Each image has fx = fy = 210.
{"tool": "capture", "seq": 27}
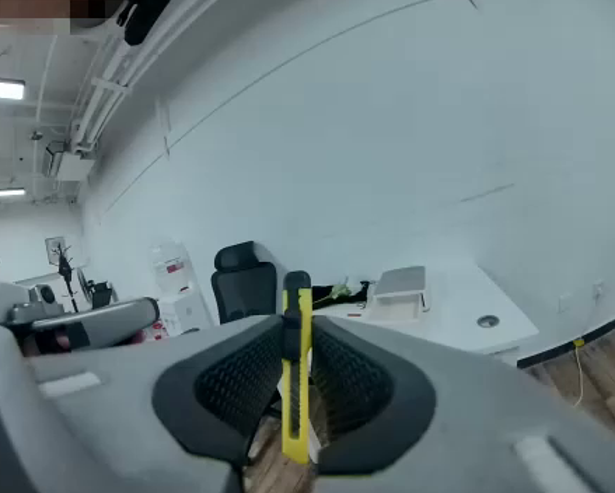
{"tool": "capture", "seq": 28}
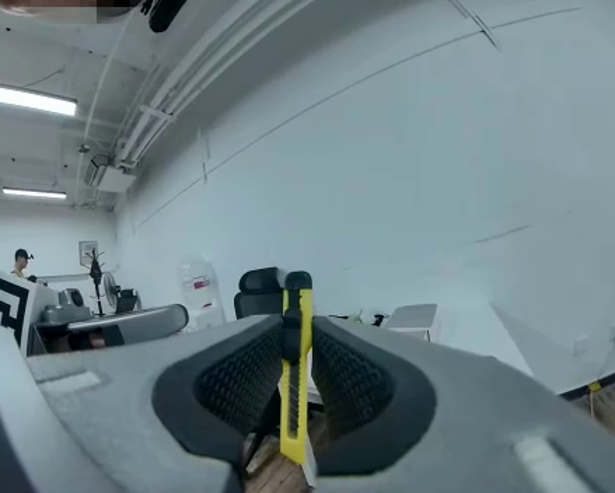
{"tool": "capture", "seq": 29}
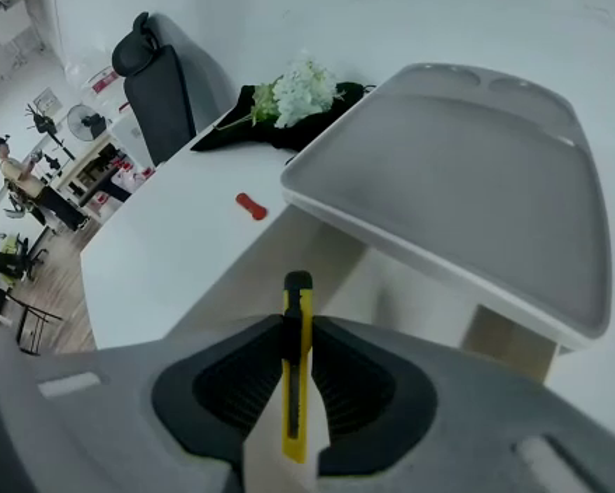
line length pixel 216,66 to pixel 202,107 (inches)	9.2
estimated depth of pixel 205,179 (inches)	12.8
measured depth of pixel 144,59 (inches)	17.2
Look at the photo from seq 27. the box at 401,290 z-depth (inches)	29.8
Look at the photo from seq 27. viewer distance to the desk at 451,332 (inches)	22.7
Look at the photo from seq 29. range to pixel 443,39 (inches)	7.3
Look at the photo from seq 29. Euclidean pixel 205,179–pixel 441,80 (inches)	14.3
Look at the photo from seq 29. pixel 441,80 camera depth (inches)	6.0
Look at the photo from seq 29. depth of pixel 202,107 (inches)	25.1
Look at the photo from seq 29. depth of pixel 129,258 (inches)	11.0
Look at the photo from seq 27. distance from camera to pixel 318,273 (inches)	49.2
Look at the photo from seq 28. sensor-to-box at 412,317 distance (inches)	33.4
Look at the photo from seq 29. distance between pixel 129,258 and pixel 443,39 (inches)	22.8
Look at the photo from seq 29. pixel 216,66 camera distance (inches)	17.5
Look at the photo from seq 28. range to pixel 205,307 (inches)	71.7
